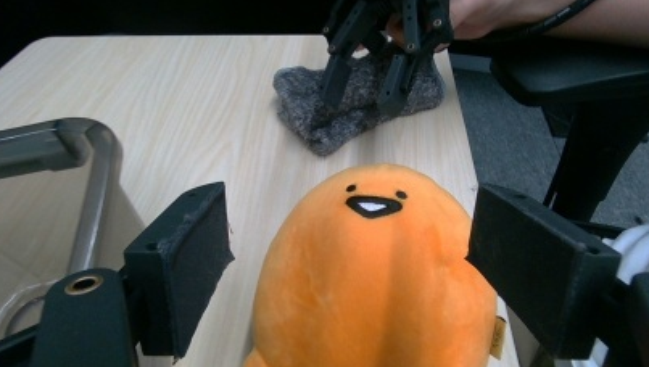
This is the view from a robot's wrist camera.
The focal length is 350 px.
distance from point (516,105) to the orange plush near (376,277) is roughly 56.3 in
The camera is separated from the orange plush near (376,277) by 6.1 in.
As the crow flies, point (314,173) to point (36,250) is 8.8 in.
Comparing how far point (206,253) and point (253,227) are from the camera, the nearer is point (206,253).
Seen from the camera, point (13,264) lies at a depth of 9.9 in.
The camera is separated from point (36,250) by 9.8 in.
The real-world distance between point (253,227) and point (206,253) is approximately 8.3 in.
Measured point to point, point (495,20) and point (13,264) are 17.5 in apart.
